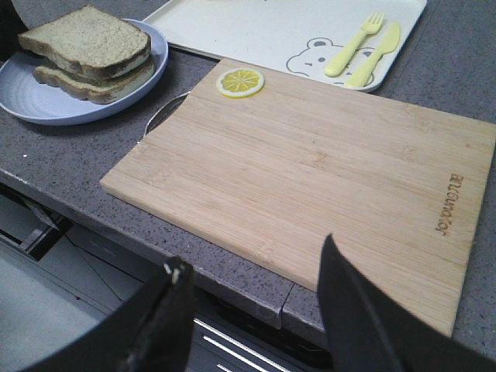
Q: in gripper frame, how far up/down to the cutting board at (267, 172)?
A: Go 5.5 centimeters down.
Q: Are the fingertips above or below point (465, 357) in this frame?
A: In the frame, the fingertips are above point (465, 357).
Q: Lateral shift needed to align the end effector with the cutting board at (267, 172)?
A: Close to 1.7 centimeters to the right.
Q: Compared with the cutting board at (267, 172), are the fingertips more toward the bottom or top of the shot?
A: The fingertips are closer to the bottom edge than the cutting board at (267, 172).
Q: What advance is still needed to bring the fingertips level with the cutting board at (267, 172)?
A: 25.2 centimeters along the approach axis.
